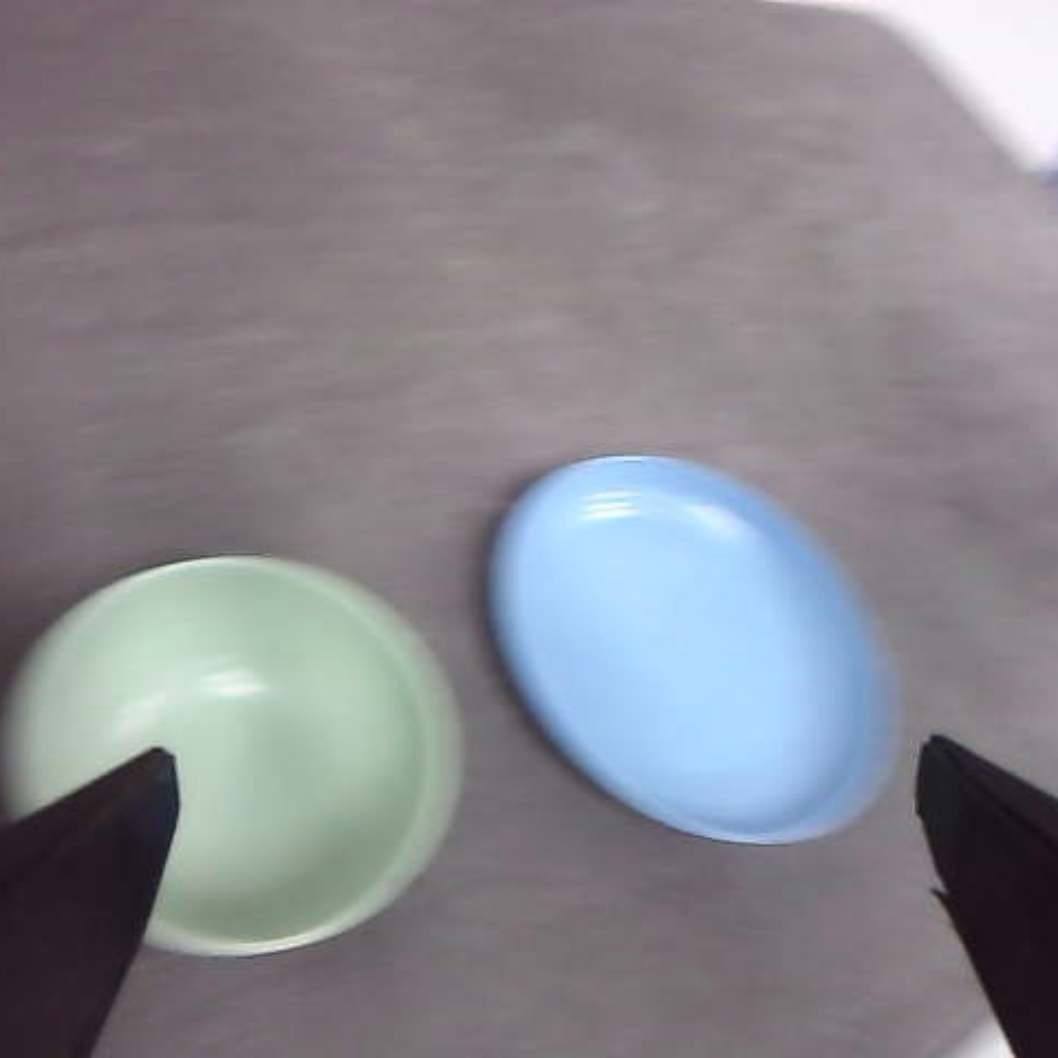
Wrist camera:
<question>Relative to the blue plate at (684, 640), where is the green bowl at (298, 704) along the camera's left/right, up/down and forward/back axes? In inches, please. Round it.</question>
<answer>left 7, down 1, back 4</answer>
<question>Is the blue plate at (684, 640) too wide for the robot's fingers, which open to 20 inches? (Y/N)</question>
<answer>N.</answer>
